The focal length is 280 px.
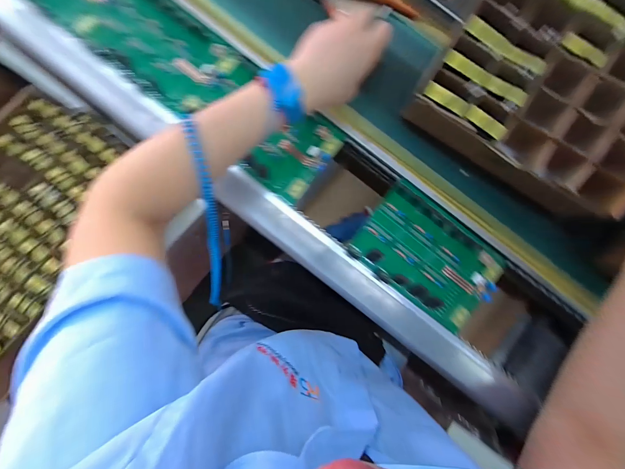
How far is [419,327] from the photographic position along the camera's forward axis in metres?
0.346

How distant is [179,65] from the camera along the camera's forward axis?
36.9 cm

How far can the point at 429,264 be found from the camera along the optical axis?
0.361m

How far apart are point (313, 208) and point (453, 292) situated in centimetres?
25.1

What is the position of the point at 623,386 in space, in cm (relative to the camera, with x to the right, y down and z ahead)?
(35.7, 17.5, 31.5)

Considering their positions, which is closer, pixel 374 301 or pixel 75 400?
pixel 75 400

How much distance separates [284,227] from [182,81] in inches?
9.44

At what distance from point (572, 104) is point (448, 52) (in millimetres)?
146

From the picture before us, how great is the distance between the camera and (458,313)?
0.357m

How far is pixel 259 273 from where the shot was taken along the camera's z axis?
438 mm

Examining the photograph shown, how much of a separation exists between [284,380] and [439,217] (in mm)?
274

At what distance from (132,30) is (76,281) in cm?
36.9

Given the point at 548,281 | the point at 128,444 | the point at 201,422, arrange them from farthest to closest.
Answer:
the point at 548,281, the point at 201,422, the point at 128,444

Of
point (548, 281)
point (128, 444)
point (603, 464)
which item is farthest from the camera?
point (548, 281)

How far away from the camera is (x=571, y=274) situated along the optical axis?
1.190 ft

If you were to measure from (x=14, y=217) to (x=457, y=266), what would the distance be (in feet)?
2.209

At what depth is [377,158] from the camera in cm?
36.4

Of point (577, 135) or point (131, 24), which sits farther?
point (131, 24)

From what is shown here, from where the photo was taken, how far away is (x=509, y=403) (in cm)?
33.5

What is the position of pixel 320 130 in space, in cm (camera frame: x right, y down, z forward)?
(1.1, -13.9, 36.8)

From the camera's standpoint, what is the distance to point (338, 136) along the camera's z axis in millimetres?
371

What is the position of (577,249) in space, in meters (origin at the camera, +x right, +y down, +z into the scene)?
(0.334, 0.019, 0.345)

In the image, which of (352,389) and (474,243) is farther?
(474,243)
